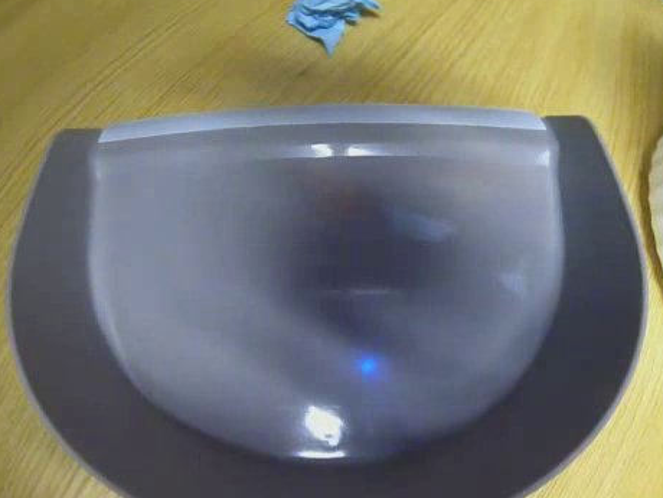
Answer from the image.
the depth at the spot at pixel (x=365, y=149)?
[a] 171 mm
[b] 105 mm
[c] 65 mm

[a]

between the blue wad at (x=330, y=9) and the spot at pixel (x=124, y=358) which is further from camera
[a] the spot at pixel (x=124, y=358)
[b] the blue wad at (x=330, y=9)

[b]

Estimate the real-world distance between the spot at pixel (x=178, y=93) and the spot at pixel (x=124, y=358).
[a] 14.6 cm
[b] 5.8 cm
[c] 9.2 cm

[a]

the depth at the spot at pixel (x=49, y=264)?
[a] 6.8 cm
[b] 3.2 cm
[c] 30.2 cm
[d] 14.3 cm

[d]

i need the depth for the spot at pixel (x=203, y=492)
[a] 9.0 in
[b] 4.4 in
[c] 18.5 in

[b]

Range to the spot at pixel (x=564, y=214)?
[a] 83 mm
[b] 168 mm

[b]

